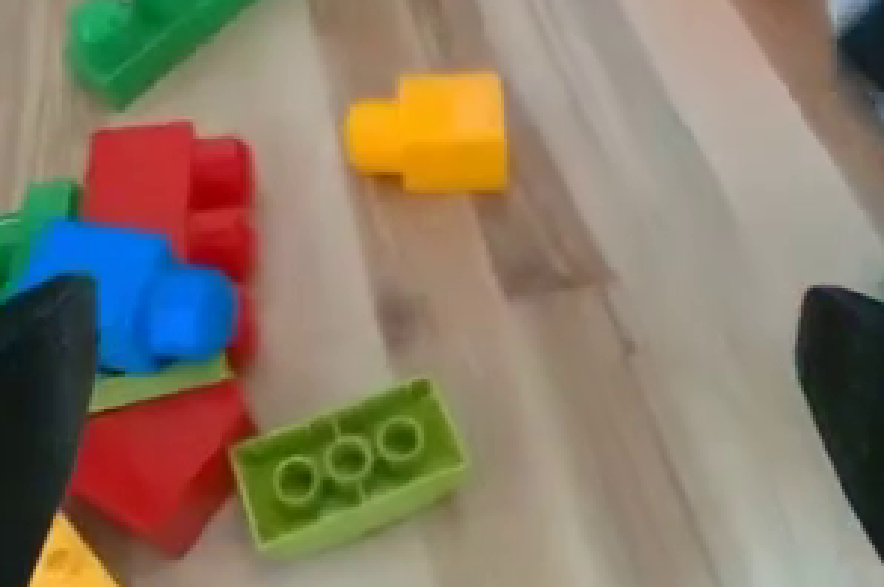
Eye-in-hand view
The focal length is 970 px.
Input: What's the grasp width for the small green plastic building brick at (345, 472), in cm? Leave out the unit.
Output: 3.4
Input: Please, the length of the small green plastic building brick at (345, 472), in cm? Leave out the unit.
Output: 6.4
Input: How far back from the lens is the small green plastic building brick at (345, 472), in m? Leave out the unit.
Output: 0.284
